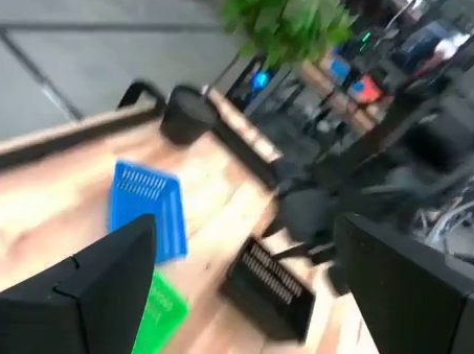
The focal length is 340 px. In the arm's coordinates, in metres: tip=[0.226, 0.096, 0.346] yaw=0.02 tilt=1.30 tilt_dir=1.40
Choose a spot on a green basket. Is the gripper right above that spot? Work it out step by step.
Green basket: at (165, 311)
Where the gripper would land: below the image
Gap right in the image ≈ 0.127 m
Gap up in the image ≈ 0.150 m
Image right, in the arm's axes = (cos(yaw), sin(yaw)) = (cos(0.02), sin(0.02)) = (1.000, 0.020)
Image up, in the arm's axes = (-sin(yaw), cos(yaw)) = (-0.020, 1.000)
Move = gap right * image right + gap up * image up = 0.127 * (1.000, 0.020) + 0.150 * (-0.020, 1.000) = (0.124, 0.153) m
New position = tip + move = (0.226, 0.096) + (0.124, 0.153) = (0.350, 0.249) m
Length of the move = sqrt(0.124^2 + 0.153^2) = 0.197 m
Lined up (within 0.02 m)? 0.197 >= 0.02, so no
